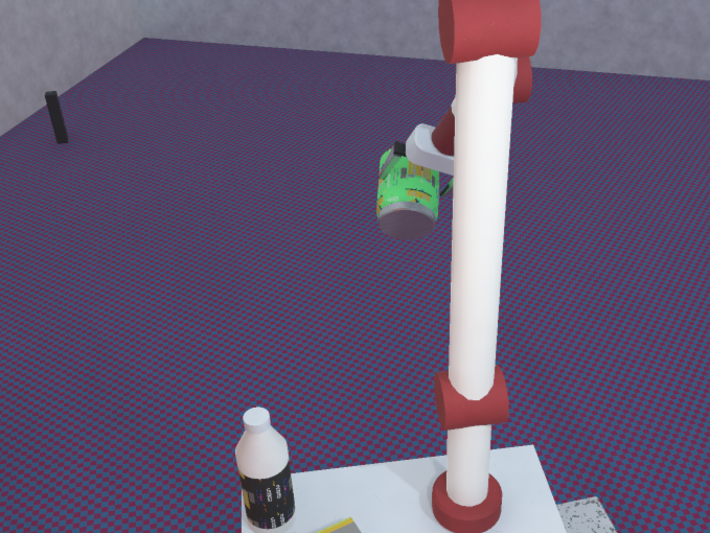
> Relative to the camera, is the bottle @ [265, 476] nearer than the jar @ [408, 200]? (Y/N)
Y.
> Relative to the camera, is the point at [393, 298] nearer than the point at [257, 485]? (Y/N)
N.
> Relative to the camera, is the point at [452, 135] nearer than the point at [147, 407]? (Y/N)
Y.
